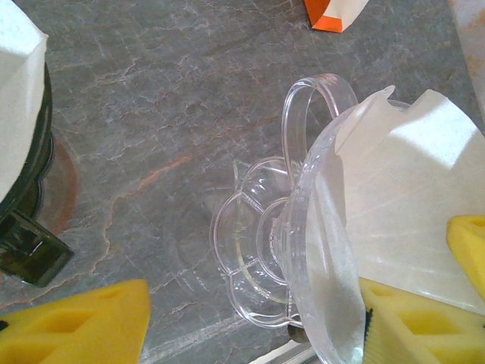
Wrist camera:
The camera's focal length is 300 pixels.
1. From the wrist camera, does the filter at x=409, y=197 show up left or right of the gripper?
right
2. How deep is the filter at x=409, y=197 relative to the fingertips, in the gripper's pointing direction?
4.8 cm
